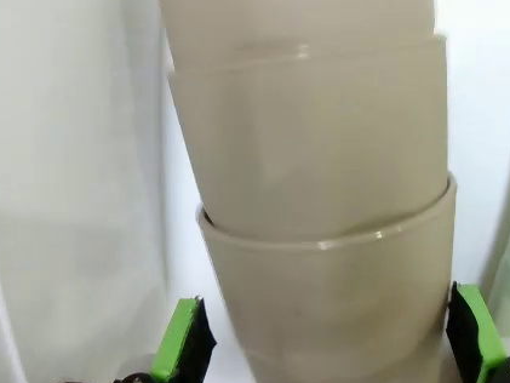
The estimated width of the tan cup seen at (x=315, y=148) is 4.1cm.
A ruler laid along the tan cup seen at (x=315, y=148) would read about 6.7cm.
